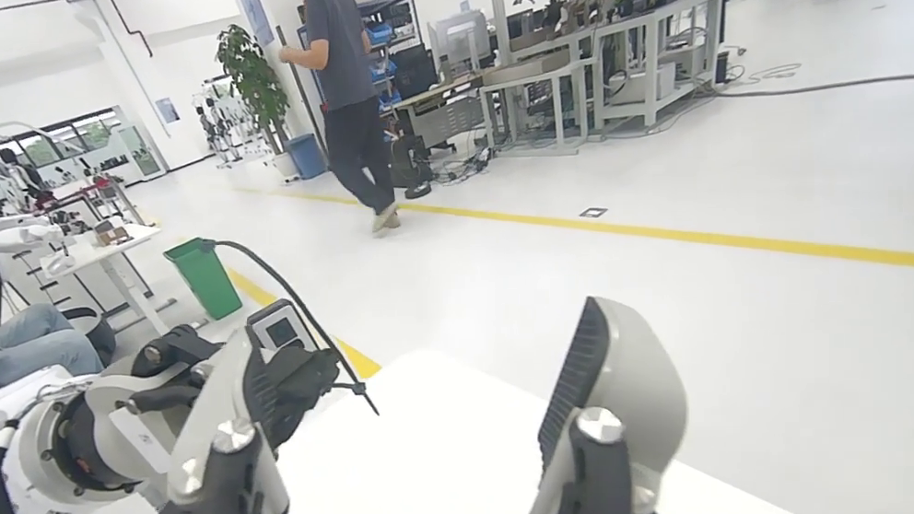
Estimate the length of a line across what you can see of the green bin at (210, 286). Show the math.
Actual span ≈ 49.9 cm
Opposite edges: (182, 243), (233, 311)
Span in pixels = √((233 - 182)² + (311 - 243)²) = 85 px
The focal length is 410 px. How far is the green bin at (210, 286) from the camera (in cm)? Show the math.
Depth = focal length × actual span / span in pixels = 410 × 49.9 / 85 = 240.7 cm
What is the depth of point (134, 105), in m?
5.84
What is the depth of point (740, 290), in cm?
151.3
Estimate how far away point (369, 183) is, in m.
2.85
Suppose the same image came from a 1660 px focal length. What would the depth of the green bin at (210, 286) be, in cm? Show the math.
Depth = focal length × actual span / span in pixels = 1660 × 49.9 / 85 = 974.5 cm
